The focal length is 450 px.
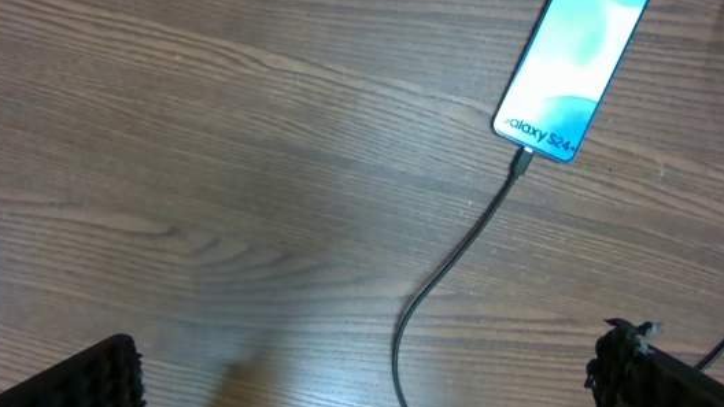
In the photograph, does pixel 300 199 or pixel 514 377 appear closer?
pixel 300 199

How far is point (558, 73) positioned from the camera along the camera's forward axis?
369 millimetres

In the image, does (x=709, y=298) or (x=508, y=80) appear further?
(x=709, y=298)

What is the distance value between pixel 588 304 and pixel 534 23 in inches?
9.81

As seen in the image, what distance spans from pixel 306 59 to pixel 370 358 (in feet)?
0.864

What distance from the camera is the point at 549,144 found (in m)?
0.374

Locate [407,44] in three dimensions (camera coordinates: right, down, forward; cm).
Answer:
(3.8, -13.2, 36.9)

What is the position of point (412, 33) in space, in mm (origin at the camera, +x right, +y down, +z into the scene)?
(41, -140, 368)

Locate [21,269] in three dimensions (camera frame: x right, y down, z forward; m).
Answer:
(-0.293, 0.056, 0.374)

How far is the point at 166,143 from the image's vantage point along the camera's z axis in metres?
0.368

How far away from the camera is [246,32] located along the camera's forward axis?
0.362 metres

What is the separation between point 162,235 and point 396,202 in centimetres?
20.2

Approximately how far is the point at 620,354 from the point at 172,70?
0.371 m

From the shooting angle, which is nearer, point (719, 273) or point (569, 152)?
point (569, 152)

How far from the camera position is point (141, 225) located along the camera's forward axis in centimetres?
37.4

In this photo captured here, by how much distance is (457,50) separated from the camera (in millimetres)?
371

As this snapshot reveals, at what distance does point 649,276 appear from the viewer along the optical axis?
15.71 inches

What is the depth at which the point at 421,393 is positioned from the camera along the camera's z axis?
401 millimetres

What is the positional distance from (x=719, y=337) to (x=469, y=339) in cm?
23.1

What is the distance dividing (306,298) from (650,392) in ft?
1.073

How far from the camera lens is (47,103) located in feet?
1.182
